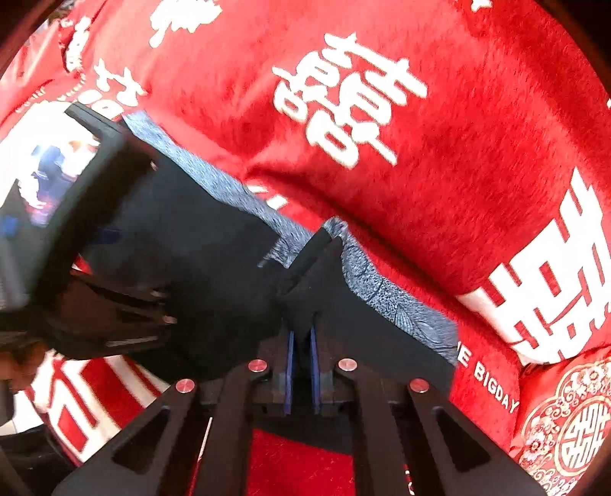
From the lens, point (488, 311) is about 270 mm away.
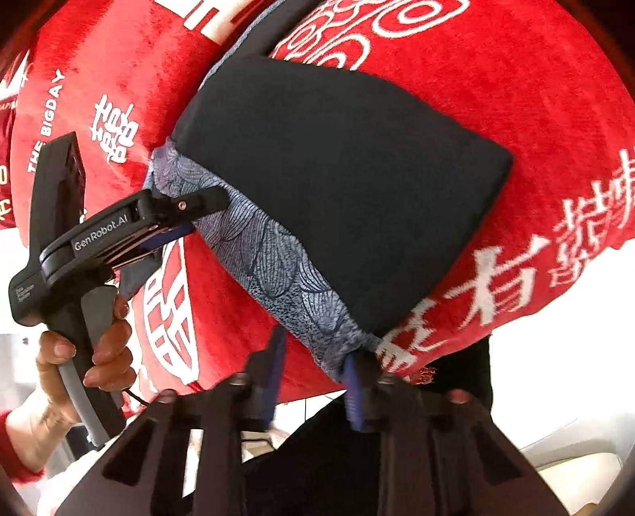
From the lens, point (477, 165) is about 82 mm away.
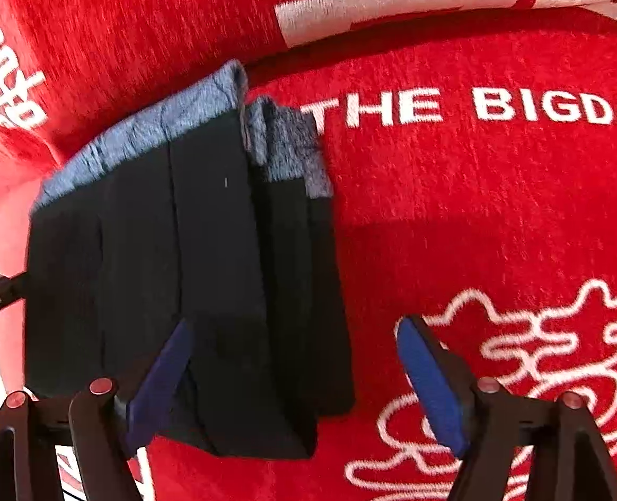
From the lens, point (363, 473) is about 164 mm away.
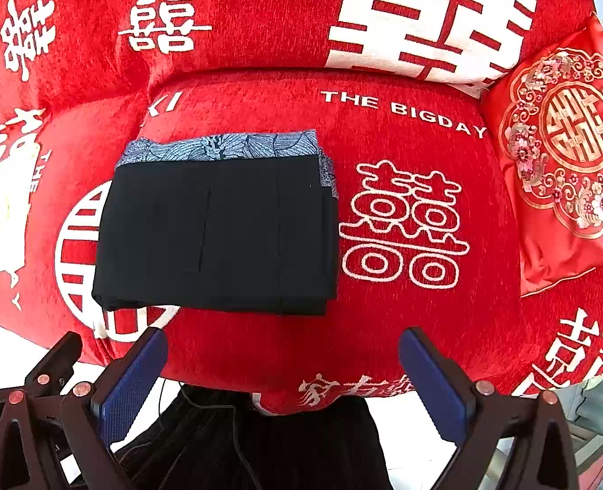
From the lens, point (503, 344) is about 322 mm away.
